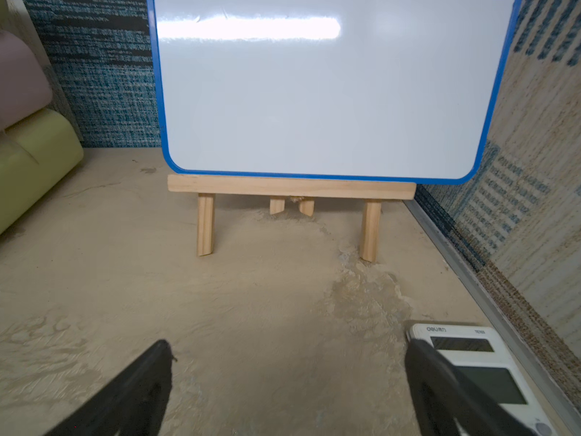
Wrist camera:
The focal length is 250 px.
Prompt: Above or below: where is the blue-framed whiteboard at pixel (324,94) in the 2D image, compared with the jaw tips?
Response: above

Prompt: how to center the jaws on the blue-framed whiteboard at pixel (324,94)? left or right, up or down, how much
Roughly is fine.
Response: right 3 centimeters, up 8 centimeters

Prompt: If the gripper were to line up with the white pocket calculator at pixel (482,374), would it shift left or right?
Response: right

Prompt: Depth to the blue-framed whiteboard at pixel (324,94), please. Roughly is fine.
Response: about 21 centimeters

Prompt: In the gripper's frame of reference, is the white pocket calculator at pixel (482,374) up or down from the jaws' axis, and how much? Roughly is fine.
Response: down 10 centimeters

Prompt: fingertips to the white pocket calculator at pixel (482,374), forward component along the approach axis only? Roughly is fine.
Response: about 6 centimeters

